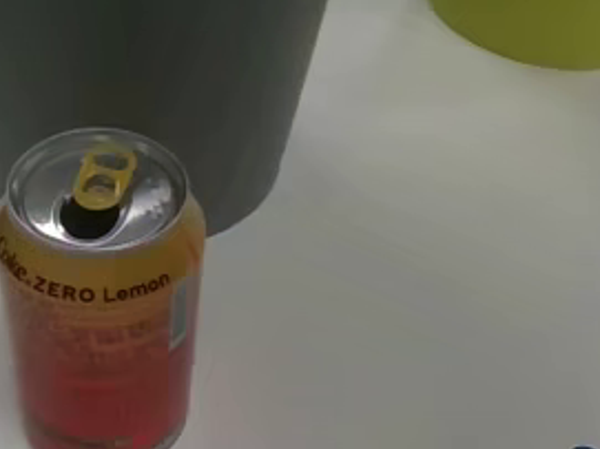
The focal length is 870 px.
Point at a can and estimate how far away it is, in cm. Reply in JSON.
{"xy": [100, 264], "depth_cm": 24.9}
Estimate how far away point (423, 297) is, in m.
0.413
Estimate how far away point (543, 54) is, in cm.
56.0
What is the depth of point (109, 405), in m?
0.291
